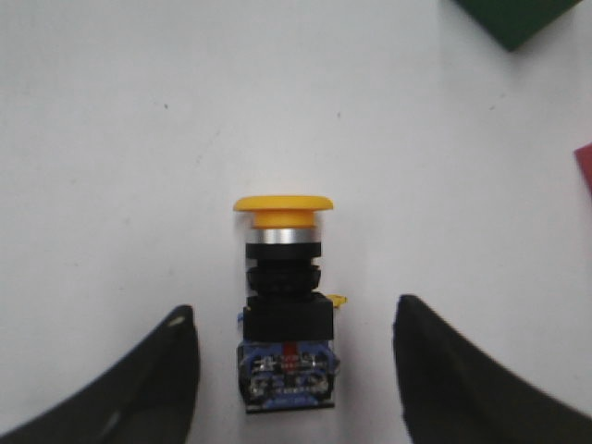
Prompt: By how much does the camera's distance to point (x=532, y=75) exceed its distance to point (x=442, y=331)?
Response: 118 mm

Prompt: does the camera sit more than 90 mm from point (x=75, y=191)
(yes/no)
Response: yes

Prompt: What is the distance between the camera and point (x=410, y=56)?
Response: 205 mm

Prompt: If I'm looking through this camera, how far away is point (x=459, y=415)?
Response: 77 mm

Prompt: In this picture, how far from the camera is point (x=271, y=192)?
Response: 193 mm

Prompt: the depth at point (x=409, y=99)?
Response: 203 mm

